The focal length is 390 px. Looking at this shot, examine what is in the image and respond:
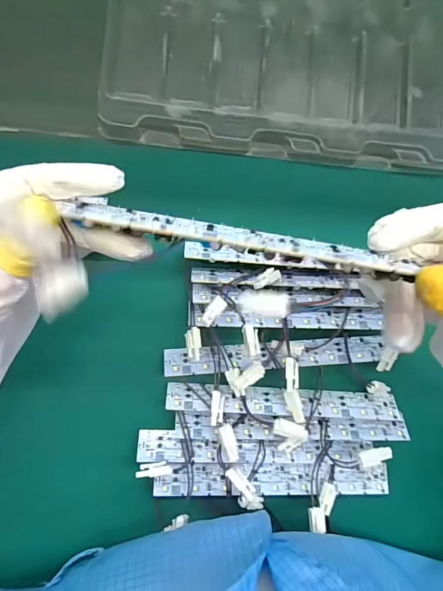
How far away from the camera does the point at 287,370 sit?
0.30 m

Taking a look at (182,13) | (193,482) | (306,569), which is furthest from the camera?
(182,13)

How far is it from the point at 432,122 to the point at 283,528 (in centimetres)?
38.2

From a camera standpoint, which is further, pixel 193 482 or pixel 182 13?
pixel 182 13

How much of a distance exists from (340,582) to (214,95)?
36.3 centimetres

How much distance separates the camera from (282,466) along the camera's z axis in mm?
323

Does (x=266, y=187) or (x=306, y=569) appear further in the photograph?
(x=266, y=187)

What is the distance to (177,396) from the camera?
31.4cm

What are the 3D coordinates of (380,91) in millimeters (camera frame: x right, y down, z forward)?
(145, -185, 355)

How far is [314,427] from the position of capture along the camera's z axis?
32.3 centimetres

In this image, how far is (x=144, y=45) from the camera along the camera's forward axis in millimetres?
338

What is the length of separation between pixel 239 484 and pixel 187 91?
321 millimetres

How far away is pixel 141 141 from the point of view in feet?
1.09

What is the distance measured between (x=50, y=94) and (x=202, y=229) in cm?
36.4

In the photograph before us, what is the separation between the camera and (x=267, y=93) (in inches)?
13.64

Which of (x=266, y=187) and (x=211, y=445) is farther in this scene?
(x=266, y=187)

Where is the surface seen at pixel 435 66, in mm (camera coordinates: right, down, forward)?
(195, -208, 356)

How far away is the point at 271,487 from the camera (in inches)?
12.51

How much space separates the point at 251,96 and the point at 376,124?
112 mm

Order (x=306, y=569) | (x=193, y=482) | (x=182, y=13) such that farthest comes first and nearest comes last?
1. (x=182, y=13)
2. (x=193, y=482)
3. (x=306, y=569)

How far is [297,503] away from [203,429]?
0.10 m

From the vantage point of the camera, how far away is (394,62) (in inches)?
14.04

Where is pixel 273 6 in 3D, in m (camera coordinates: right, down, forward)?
(0.047, -0.263, 0.355)
